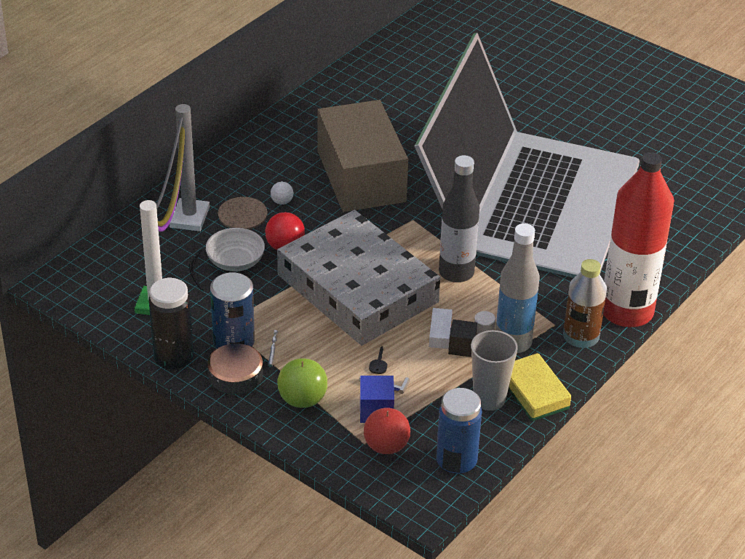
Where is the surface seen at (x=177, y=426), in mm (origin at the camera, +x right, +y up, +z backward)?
(-391, -296, -3434)

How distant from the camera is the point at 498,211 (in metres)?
2.96

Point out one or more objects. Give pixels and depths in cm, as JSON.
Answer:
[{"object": "laptop", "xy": [521, 173], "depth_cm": 304.4}, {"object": "box", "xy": [358, 276], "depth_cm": 275.6}]

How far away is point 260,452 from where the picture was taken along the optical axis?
8.433 ft

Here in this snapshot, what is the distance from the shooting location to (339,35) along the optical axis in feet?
10.79

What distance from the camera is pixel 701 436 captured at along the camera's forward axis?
11.455 ft

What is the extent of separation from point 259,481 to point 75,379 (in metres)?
0.49

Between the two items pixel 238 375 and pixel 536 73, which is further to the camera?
pixel 536 73

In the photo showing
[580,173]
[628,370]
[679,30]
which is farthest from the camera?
[679,30]

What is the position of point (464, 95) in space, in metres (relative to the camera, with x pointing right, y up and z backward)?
(0.159, 0.318, -2.953)

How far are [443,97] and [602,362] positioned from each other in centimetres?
53.2

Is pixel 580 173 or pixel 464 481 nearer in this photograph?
pixel 464 481

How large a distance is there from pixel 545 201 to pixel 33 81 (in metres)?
1.85

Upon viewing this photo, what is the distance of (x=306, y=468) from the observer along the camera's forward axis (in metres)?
2.53

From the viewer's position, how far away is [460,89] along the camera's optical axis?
294.0 centimetres

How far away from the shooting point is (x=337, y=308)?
273.0cm

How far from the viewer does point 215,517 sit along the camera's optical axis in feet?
10.84

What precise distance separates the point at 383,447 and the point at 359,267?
1.228 feet
